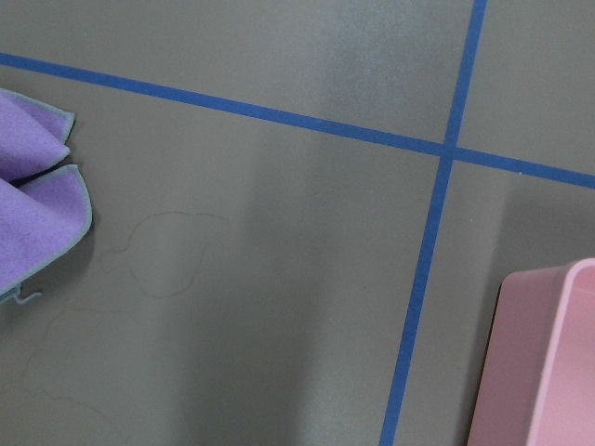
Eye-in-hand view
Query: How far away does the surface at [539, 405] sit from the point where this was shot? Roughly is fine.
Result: 0.22 meters
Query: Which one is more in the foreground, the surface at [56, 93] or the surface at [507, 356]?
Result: The surface at [507, 356]
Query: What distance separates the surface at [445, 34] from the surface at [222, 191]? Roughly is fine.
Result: 0.22 meters
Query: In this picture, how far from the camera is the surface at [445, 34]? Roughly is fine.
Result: 0.34 meters
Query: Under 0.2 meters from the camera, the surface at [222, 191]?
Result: No
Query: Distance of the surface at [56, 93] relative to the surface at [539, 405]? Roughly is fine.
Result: 0.41 meters
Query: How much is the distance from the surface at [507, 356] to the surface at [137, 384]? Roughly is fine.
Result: 0.27 meters
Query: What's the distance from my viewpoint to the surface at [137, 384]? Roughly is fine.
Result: 0.33 meters
